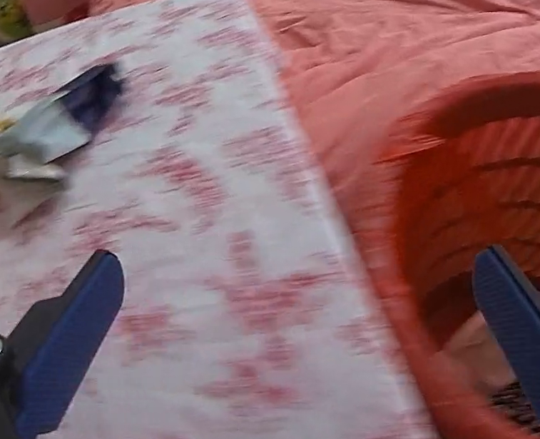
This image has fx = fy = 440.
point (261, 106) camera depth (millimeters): 275
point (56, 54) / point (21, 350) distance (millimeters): 390
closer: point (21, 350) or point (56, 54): point (21, 350)
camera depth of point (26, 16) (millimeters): 1848
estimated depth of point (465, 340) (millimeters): 373
